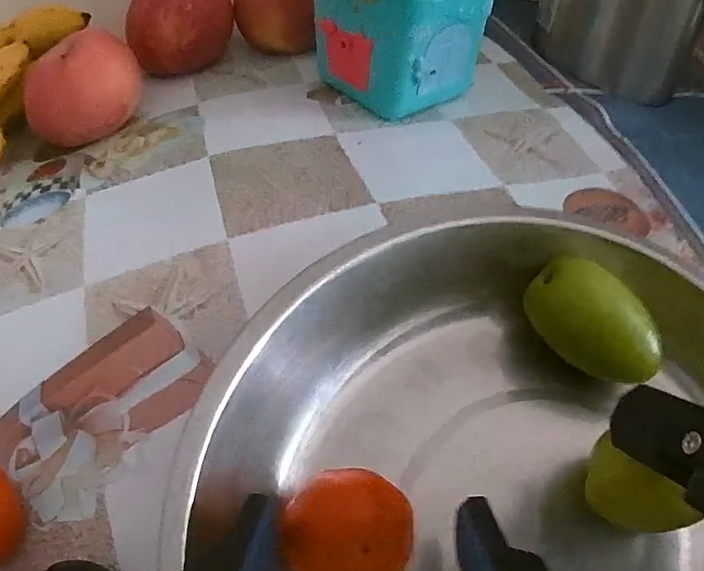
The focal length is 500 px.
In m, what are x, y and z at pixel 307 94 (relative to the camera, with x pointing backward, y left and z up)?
(-0.284, 0.026, 0.116)

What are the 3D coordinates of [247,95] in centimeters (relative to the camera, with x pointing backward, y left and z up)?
(-28.4, 6.2, 11.7)

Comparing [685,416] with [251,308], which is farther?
[251,308]

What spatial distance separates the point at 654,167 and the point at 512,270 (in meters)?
0.162

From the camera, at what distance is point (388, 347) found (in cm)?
17.5

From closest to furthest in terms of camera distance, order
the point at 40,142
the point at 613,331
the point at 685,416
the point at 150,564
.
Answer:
the point at 685,416, the point at 150,564, the point at 613,331, the point at 40,142

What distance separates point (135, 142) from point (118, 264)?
0.094 metres

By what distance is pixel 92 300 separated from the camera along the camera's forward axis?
192 mm

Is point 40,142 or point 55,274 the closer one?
point 55,274

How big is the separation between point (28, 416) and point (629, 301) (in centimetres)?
22.9

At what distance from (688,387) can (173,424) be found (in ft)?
0.659

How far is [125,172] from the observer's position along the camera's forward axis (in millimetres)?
240

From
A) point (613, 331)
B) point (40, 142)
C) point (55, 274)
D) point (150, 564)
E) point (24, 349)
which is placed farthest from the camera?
point (40, 142)

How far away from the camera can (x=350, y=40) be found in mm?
243

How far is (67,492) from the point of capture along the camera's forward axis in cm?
14.4

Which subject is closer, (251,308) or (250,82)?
(251,308)

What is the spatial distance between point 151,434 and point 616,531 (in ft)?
0.552

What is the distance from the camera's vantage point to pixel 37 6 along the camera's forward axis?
28.6 centimetres

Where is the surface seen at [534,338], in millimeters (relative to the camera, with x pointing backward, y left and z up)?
(-184, -71, -19)

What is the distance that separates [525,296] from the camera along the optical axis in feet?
0.580

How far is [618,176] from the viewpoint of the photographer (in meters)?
0.250

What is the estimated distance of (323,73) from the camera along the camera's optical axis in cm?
28.4

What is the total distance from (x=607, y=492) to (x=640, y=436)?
3.1cm
